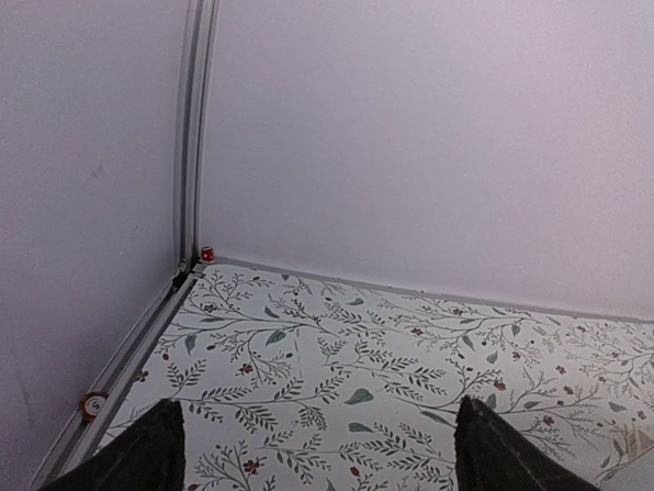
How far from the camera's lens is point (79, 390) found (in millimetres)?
310

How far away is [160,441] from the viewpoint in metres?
0.077

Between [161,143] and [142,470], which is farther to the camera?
[161,143]

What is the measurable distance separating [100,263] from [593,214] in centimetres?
69.7

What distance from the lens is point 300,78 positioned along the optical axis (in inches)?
17.93

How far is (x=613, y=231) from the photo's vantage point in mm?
516

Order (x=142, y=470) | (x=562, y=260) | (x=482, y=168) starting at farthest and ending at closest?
(x=562, y=260), (x=482, y=168), (x=142, y=470)

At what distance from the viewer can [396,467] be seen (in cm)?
28.1

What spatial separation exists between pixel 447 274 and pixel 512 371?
19.6 cm

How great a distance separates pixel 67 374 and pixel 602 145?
75.7cm

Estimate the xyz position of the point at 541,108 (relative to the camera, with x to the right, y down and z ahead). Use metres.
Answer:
(0.307, -0.192, 0.448)

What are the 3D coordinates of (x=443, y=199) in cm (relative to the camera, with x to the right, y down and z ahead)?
(16.7, -6.5, 51.5)

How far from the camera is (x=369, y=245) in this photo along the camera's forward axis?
551 mm

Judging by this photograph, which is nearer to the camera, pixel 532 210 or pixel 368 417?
pixel 368 417

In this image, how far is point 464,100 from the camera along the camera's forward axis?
455 millimetres

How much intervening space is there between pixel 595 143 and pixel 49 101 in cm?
67.4

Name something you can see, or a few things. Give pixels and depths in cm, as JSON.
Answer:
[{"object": "metal post", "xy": [194, 118], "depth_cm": 46.6}]

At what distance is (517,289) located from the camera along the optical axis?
570 millimetres
